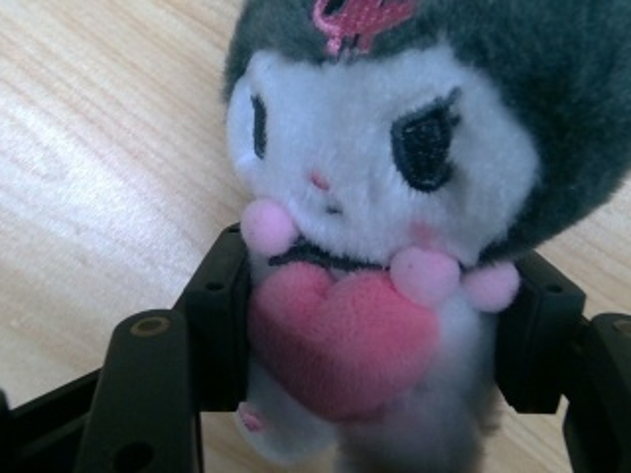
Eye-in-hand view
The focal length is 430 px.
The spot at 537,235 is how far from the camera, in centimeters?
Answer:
~6.2 centimeters
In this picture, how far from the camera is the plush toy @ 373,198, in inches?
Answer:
~2.7 inches
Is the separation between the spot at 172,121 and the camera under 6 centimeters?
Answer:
no
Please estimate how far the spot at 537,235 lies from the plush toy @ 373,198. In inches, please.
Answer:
~1.0 inches
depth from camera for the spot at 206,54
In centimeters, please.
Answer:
~10.3 centimeters
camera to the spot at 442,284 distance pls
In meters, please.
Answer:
~0.070 meters
